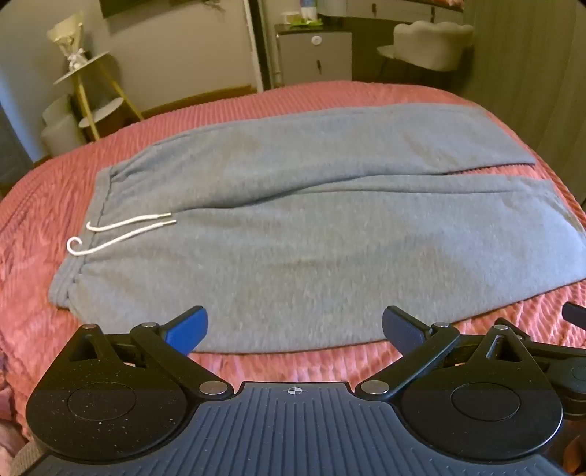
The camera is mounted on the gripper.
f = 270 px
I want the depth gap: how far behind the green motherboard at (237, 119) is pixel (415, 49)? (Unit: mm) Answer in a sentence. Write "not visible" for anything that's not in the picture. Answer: not visible
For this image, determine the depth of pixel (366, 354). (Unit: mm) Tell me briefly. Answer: About 280 millimetres.
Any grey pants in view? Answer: yes
